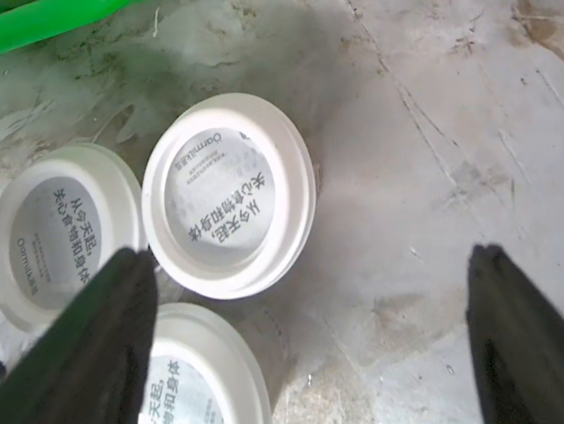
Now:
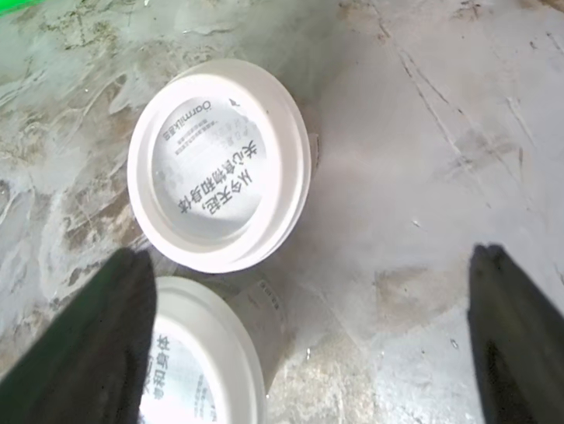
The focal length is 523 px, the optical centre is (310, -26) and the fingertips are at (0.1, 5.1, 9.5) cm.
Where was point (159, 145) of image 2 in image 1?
[172, 175]
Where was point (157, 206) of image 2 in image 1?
[169, 234]
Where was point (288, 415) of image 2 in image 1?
out of view
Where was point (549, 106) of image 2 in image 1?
[539, 140]
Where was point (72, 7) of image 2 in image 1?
[83, 38]
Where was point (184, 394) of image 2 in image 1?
[194, 417]
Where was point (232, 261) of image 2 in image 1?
[240, 287]
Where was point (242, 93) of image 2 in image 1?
[251, 126]
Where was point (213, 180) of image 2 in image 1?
[222, 209]
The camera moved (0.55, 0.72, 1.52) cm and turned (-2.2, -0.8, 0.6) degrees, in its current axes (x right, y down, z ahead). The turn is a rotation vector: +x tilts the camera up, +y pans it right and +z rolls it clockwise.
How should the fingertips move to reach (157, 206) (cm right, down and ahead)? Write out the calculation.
Same point in image 1: (169, 234)
Lens distortion: small
Without the rotation = (169, 234) rotated by (2.2, 0.8, -0.6) degrees = (182, 210)
Shift in x = 182 - 157 = 25 px
Pixels from centre = 182 - 310 = -128 px
Depth = (focal length * move right - pixels from centre * move ahead) / shift = (523 * 0.55 - (-128) * 1.52) / 25 = (287.65 - (-194.56)) / 25 = 482.21 / 25 = 19.3 cm
Right of the camera: about -5.6 cm
Down from the camera: about 8.0 cm
From the fingertips = (right, down, depth) - fingertips = (-5.6, 8.0, 19.3) - (0.1, 5.1, 9.5) = (-5.7, 2.9, 9.8) cm
Would the fingertips close on that exact spot? no
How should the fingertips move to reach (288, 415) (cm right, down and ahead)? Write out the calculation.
Same point in image 1: out of view, so can't triangulate
Estimated depth: about 23.9 cm
Right of the camera: about -1.0 cm
Down from the camera: about 18.8 cm
From the fingertips = (right, down, depth) - fingertips = (-1.0, 18.8, 23.9) - (0.1, 5.1, 9.5) = (-1.1, 13.7, 14.4) cm
Would the fingertips close on that exact spot? no
